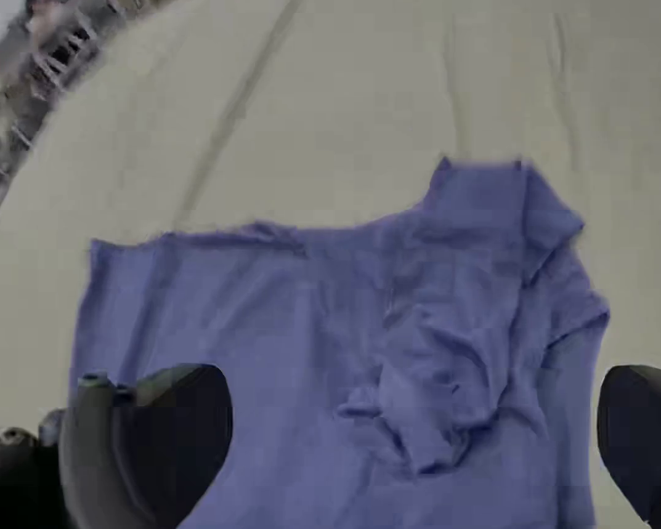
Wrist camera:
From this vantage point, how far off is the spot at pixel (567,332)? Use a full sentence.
The spot at pixel (567,332) appears at a camera distance of 0.199m.
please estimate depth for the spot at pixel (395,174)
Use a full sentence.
The camera is separated from the spot at pixel (395,174) by 0.310m.
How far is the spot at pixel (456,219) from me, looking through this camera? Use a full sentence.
The estimated depth of the spot at pixel (456,219) from the camera is 0.255m.
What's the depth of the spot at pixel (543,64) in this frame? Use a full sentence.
In this image, the depth of the spot at pixel (543,64) is roughly 0.303m.
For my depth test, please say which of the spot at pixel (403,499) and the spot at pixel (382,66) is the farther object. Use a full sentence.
Between the spot at pixel (403,499) and the spot at pixel (382,66), the one lying at greater depth is the spot at pixel (382,66).
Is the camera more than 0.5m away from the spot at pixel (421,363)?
No.
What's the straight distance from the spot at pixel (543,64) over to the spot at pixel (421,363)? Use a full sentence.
From the spot at pixel (543,64) to the spot at pixel (421,363) it is 0.356m.
